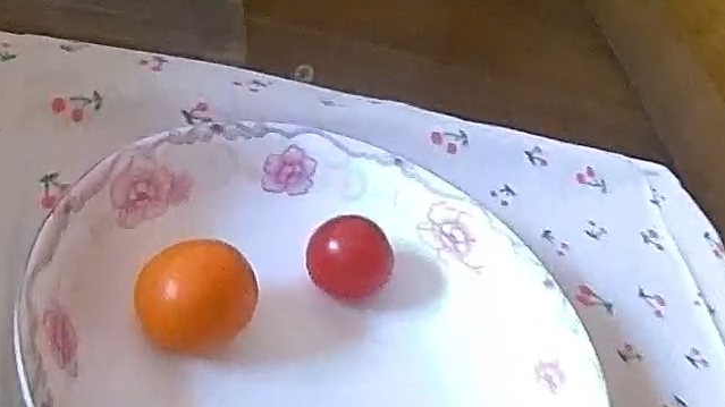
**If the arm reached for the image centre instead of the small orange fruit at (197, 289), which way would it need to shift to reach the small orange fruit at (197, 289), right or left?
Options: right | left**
left

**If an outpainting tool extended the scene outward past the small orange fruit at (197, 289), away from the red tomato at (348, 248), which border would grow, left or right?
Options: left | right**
left

